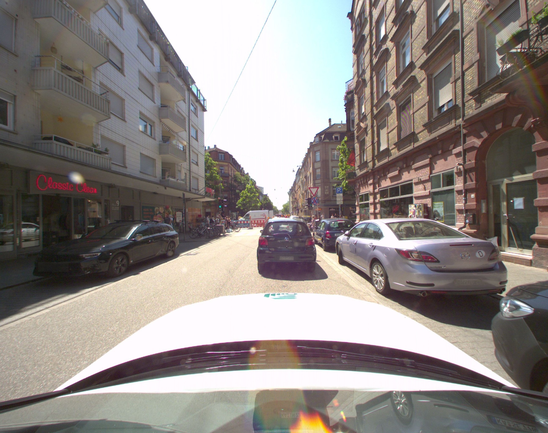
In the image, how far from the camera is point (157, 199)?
639 inches

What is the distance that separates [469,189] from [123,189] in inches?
675

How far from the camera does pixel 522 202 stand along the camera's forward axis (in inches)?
215

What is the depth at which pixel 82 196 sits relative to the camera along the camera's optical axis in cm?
1023

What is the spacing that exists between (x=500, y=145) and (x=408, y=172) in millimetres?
3660

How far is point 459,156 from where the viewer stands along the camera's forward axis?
741 cm

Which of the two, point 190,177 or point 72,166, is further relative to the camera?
point 190,177

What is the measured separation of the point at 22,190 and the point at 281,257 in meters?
10.2

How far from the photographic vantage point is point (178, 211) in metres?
19.5

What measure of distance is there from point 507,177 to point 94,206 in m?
18.0

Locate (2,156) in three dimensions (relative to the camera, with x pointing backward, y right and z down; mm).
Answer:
(-6570, -8822, -1841)

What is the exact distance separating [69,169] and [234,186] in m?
43.3

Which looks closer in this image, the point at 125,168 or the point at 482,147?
the point at 482,147

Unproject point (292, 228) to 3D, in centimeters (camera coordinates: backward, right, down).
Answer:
(-655, 48, 42)

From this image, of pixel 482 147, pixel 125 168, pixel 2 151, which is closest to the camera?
pixel 2 151

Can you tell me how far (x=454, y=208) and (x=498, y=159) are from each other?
212 cm

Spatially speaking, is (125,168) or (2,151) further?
(125,168)

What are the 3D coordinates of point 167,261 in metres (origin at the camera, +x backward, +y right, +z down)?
(-7.69, -4.13, 1.73)

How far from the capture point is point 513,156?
18.6 feet

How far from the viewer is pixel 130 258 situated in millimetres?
6253

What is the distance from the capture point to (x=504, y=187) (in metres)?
7.22

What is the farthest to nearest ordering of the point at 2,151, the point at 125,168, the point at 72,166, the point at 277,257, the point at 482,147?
the point at 125,168
the point at 72,166
the point at 482,147
the point at 2,151
the point at 277,257

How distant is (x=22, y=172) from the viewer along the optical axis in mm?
7686
